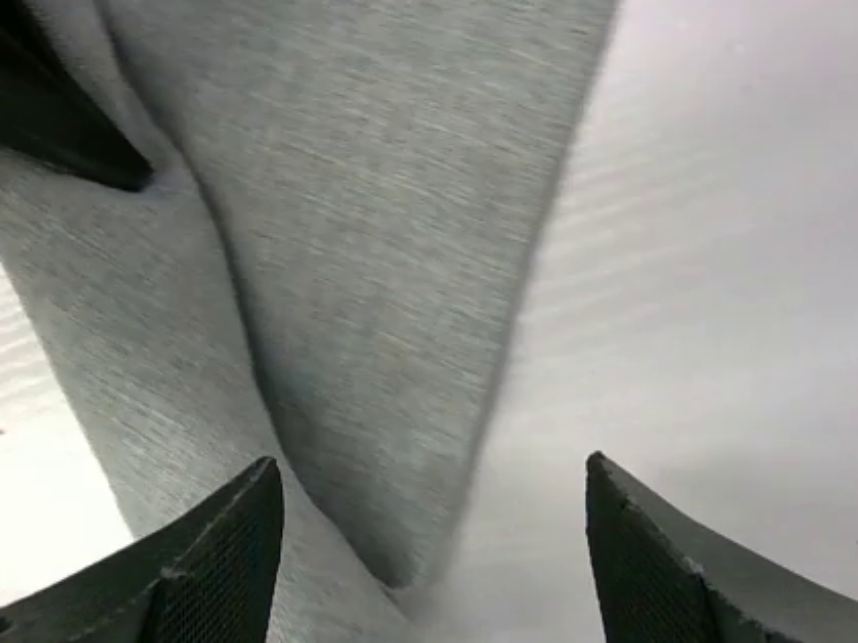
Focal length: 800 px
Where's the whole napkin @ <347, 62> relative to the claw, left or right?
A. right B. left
B

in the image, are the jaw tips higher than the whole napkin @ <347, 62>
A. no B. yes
A

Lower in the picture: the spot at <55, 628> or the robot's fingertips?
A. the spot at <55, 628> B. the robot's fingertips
A

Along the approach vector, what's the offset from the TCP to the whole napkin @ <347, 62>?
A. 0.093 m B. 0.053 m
A

